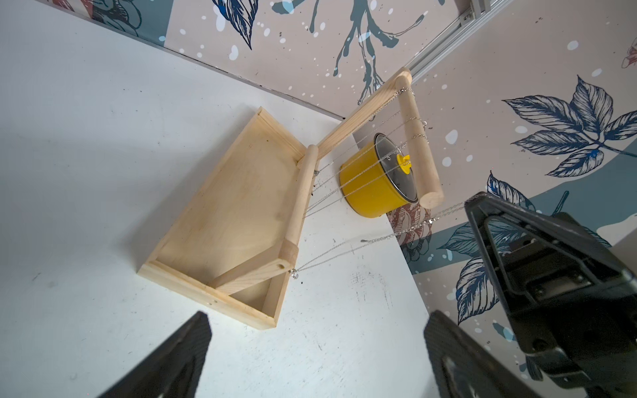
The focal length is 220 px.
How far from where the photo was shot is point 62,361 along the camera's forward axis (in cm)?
17.2

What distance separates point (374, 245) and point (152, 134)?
47.3 centimetres

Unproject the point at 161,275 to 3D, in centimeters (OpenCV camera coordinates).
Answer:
(-14.7, 7.1, 21.1)

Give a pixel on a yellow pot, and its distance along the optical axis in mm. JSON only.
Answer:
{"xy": [369, 186], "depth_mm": 488}

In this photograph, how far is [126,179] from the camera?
0.251 meters

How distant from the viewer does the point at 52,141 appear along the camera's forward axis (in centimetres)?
22.2

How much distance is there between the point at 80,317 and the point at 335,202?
409 millimetres

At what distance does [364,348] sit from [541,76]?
627mm

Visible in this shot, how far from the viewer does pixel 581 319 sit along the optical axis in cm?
14.0

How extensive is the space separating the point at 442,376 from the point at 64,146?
13.86 inches

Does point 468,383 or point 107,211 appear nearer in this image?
point 468,383

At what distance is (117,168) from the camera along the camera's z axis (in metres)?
0.249

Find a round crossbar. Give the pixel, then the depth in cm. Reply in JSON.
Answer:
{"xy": [418, 137], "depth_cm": 20.9}

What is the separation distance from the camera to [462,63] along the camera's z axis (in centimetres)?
58.1

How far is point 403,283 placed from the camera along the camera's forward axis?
558mm

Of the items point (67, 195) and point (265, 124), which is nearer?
point (67, 195)

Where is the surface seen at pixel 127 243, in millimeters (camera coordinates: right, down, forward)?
(-193, 47, 228)

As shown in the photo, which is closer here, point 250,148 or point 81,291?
point 81,291

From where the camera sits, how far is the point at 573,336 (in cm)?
13.7
